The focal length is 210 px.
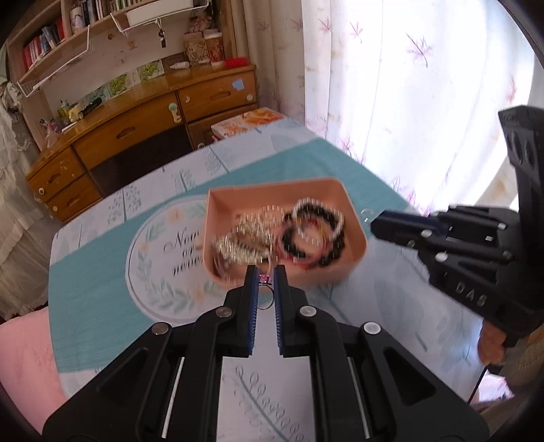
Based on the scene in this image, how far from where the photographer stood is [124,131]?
644 mm

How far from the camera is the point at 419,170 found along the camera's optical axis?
36.5cm

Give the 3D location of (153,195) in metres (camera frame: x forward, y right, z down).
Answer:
(0.344, -0.207, -0.033)

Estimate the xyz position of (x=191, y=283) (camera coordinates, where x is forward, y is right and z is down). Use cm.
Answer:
(23.8, -9.4, 8.6)

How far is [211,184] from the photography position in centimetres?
34.7

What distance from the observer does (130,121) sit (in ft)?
2.069

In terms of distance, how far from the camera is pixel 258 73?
784 mm

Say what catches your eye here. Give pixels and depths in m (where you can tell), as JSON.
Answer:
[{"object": "pink tray", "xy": [353, 218], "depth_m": 0.235}, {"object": "pink stone", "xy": [264, 279]}]

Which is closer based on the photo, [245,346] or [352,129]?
[245,346]

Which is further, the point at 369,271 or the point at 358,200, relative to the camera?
the point at 358,200

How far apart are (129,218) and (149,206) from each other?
44mm

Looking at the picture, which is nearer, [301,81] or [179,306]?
[179,306]

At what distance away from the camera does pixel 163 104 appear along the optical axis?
2.169 feet

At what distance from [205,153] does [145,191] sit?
0.147 metres

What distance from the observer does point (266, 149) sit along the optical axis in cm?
40.1

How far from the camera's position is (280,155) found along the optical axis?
15.20 inches

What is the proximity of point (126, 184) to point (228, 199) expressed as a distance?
80.7 cm

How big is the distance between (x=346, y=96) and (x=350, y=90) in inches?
1.01
